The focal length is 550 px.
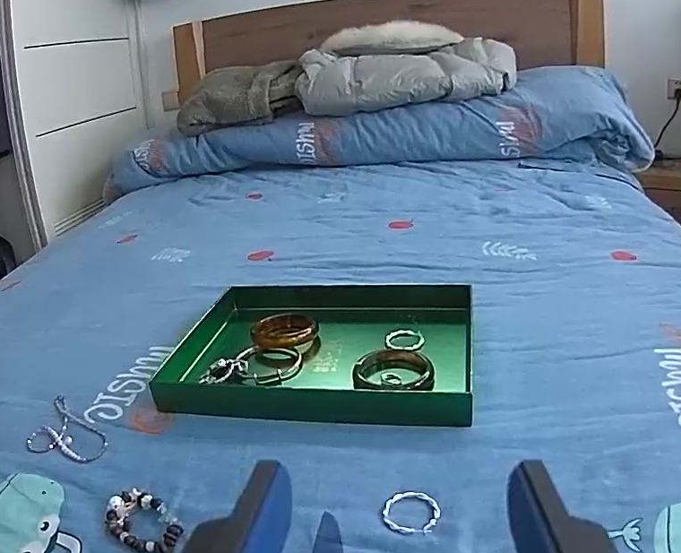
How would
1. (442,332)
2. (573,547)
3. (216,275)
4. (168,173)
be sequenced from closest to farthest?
1. (573,547)
2. (442,332)
3. (216,275)
4. (168,173)

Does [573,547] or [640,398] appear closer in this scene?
[573,547]

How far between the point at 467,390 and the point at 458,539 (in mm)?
152

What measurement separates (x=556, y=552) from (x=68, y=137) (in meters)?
1.961

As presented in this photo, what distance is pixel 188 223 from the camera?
1115 mm

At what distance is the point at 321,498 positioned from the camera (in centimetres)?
37.6

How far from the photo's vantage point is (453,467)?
0.391 meters

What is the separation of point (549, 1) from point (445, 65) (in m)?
0.578

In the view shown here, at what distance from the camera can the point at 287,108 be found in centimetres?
152.7

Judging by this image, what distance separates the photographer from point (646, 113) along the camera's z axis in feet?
5.623

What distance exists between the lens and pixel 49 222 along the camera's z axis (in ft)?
5.305

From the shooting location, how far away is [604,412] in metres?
0.424

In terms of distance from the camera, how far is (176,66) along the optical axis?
2.038 meters

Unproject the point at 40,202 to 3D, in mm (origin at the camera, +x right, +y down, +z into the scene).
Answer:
(-968, -255, 1576)

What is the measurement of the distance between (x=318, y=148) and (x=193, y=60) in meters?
0.854

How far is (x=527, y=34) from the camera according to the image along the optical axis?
166.4 centimetres

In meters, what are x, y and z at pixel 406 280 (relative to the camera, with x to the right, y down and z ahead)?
(0.088, 0.006, 0.735)

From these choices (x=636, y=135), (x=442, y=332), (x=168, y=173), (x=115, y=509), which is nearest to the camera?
(x=115, y=509)

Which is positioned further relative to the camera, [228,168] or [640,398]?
[228,168]

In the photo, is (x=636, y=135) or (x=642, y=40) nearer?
(x=636, y=135)

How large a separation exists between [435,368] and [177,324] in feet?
1.102

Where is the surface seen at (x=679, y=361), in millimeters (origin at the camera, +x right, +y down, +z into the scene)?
(341, 81, 475)

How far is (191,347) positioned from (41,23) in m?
1.536
